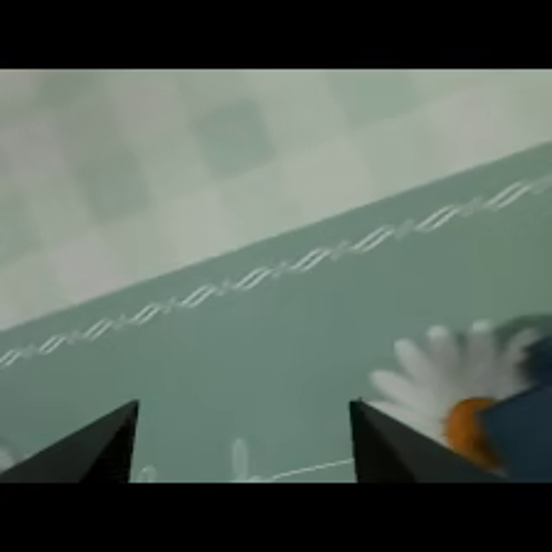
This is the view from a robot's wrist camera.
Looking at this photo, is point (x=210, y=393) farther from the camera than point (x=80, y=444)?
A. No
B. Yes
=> B
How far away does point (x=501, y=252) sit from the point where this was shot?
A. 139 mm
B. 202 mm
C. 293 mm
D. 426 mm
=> C
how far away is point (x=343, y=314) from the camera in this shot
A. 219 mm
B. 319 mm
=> B
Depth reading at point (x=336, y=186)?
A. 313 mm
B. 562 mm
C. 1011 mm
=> A
